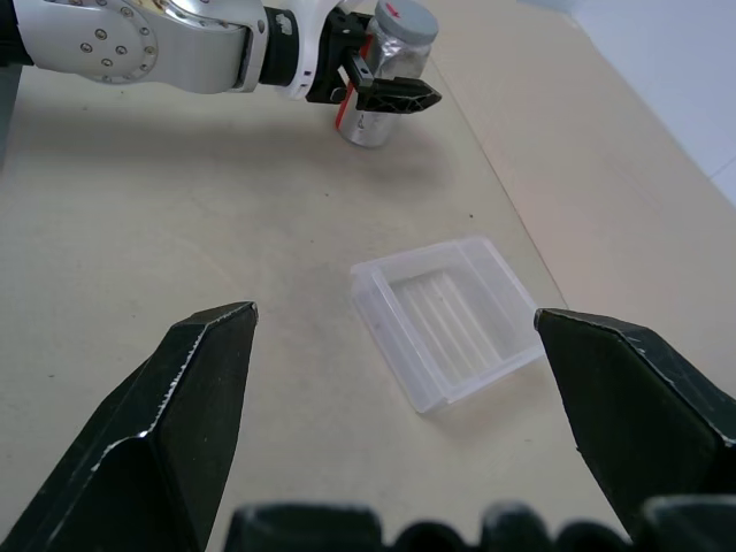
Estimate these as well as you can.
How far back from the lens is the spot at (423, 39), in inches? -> 13.2 in, roughly.
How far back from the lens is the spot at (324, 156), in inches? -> 15.0 in, roughly.
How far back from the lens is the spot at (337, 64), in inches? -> 12.6 in, roughly.
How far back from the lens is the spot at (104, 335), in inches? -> 9.6 in, roughly.
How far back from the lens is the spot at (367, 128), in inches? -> 15.3 in, roughly.
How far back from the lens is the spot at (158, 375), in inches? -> 2.6 in, roughly.
